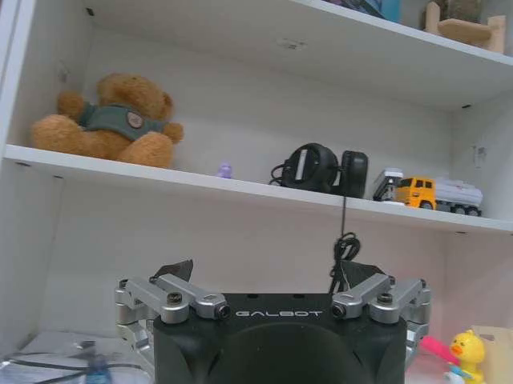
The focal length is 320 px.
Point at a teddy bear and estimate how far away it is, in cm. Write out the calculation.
Location: (125, 128)
Endpoints: (58, 107), (182, 126)
Apparent size = sqrt((182 - 58)^2 + (126 - 107)^2) = 125 px
Physical size: about 22.1 cm
Depth = focal length * physical size / apparent size = 320 * 22.1 / 125 = 56.6 cm
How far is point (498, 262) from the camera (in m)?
0.703
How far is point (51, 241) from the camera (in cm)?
62.4
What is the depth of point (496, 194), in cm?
73.0
